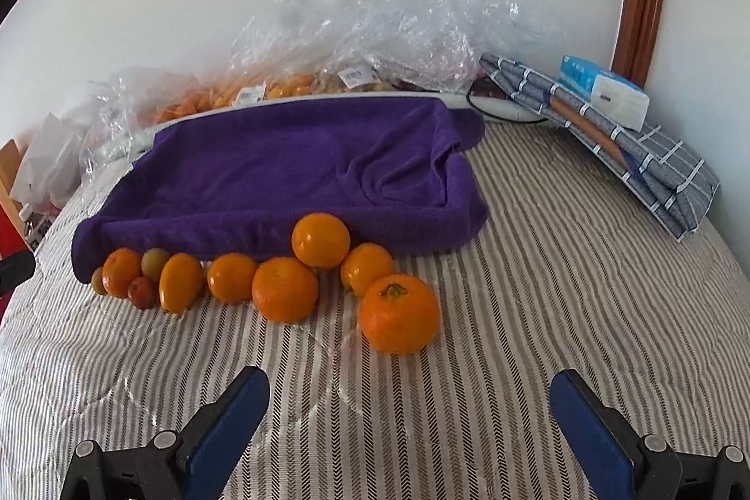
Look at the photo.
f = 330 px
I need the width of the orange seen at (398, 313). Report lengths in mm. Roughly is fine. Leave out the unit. 41
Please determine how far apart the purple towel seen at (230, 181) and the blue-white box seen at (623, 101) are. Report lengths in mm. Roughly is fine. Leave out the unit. 462
